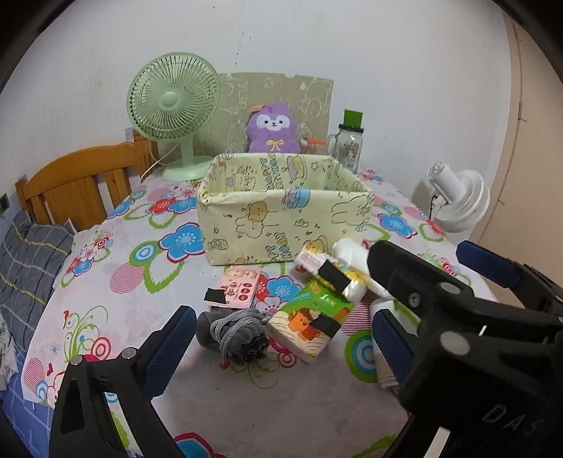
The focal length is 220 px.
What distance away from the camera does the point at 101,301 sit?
0.20 meters

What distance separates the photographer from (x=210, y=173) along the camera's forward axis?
0.25m

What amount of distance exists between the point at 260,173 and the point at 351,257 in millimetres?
212

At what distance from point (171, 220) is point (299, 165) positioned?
0.24 m

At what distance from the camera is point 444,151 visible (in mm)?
697

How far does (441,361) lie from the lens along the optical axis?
2.8 centimetres

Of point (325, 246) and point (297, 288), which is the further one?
point (325, 246)

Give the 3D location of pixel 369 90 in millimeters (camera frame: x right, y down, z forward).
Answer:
(289, -528, 548)

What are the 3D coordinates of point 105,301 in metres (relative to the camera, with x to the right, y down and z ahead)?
(-0.224, 0.069, 0.196)

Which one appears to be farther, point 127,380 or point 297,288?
point 297,288

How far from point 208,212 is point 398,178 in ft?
2.70

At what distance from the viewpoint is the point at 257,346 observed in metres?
0.16

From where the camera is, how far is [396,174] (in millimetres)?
756

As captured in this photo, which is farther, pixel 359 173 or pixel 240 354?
pixel 359 173

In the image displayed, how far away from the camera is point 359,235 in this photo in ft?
0.86

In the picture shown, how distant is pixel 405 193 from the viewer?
0.81 m

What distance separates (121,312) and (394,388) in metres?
0.30

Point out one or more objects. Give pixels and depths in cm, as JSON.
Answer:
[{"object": "grey drawstring pouch", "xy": [231, 333], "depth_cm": 15.5}]
